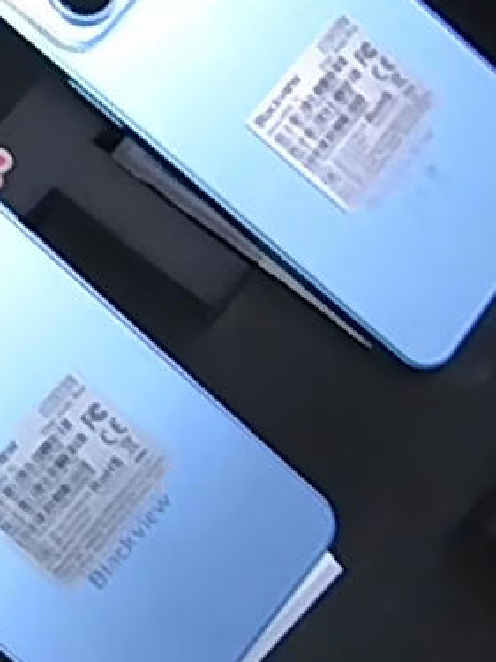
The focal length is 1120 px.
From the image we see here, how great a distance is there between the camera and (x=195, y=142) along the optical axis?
10.67 inches

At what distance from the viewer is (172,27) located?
271 mm

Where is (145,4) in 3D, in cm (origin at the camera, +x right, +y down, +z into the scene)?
(-2.5, -7.8, 26.8)

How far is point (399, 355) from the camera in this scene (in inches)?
11.16

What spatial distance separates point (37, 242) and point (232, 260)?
0.157ft

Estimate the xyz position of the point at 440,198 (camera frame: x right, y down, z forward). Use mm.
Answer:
(48, -34, 291)

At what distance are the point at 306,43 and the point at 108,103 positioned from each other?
5.3 centimetres

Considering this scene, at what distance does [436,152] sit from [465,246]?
0.025 metres

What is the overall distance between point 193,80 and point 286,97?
24 mm

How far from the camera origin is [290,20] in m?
0.282

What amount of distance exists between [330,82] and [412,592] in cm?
12.6

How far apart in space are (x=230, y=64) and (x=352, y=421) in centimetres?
9.3

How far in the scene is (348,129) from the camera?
284 mm

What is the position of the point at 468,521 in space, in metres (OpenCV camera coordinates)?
(0.052, 0.045, 0.273)

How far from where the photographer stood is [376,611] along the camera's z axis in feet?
0.904

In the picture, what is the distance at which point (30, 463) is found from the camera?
25.4cm

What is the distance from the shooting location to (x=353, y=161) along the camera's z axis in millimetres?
284

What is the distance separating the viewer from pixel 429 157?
290 millimetres
